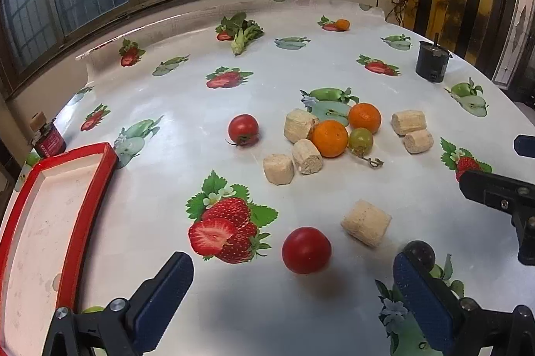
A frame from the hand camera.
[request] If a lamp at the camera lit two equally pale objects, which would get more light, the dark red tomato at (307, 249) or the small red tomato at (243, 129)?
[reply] the dark red tomato
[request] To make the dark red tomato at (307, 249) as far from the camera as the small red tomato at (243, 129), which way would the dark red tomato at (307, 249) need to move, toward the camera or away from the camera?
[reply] away from the camera
